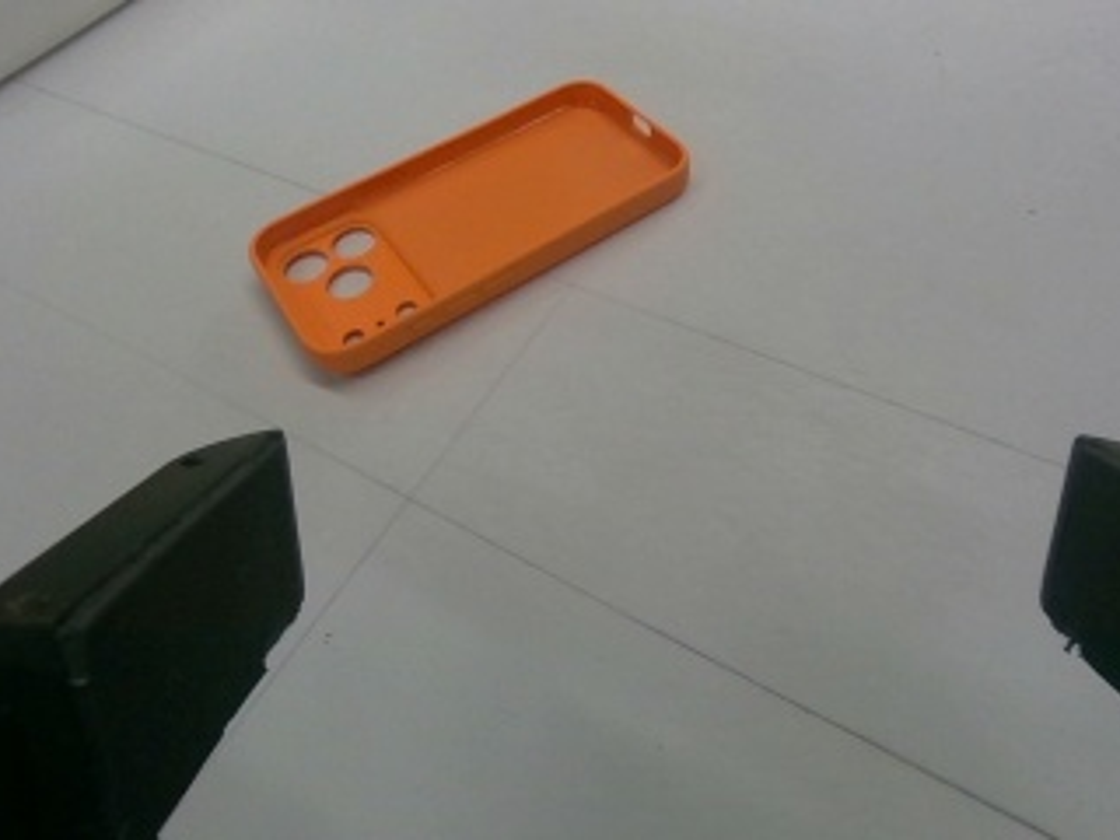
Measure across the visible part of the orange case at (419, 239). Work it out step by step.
Physical span ≈ 15.6 cm
Endpoints: (284, 314), (641, 119)
Span in pixels = √((641 - 284)² + (314 - 119)²) = 407 px
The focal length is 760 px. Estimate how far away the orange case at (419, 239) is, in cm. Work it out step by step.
Distance from the camera = focal length · physical span / span in pixels = 760 · 15.6 / 407 = 29.1 cm
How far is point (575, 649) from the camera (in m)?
0.195
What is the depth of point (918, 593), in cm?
19.4
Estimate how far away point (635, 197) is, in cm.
27.0
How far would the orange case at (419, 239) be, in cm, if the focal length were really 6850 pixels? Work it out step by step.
Distance from the camera = focal length · physical span / span in pixels = 6850 · 15.6 / 407 = 262.6 cm
